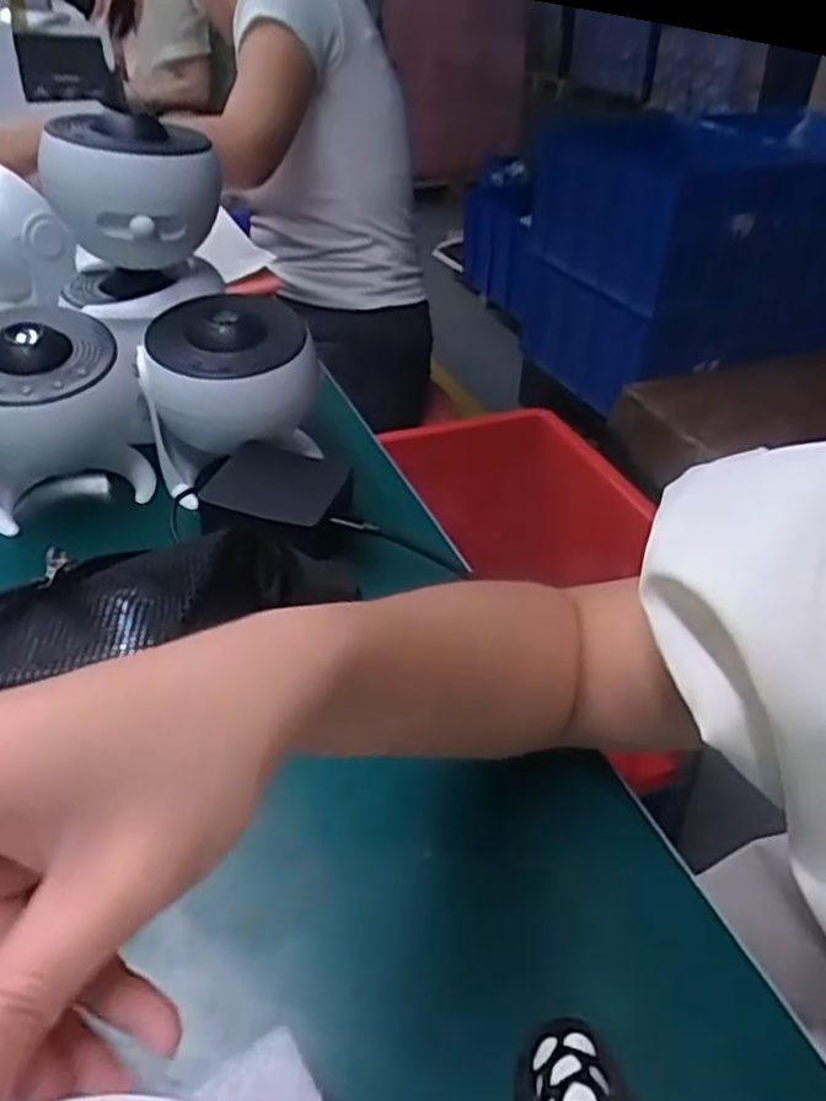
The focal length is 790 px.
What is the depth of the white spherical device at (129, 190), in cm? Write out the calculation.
Opposite edges: (40, 188), (221, 188)
Real size ≈ 12.4 cm
Size in the image = 221 - 40 = 181 px
Depth = focal length * real size / size in the image = 790 * 12.4 / 181 = 54.1 cm
